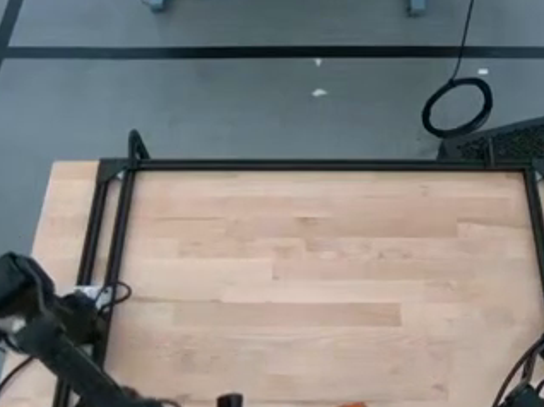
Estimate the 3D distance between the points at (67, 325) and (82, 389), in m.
0.244
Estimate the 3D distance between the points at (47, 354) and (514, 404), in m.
0.572
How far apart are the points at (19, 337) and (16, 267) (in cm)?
8.8
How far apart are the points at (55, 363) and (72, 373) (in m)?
0.025
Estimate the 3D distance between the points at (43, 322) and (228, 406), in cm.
30.6
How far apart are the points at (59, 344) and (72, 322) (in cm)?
25.2
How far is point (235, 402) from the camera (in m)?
0.831
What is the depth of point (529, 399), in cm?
67.1
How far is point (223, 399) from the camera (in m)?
0.849
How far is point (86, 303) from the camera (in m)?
0.927
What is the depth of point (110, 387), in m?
0.698
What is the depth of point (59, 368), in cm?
66.2
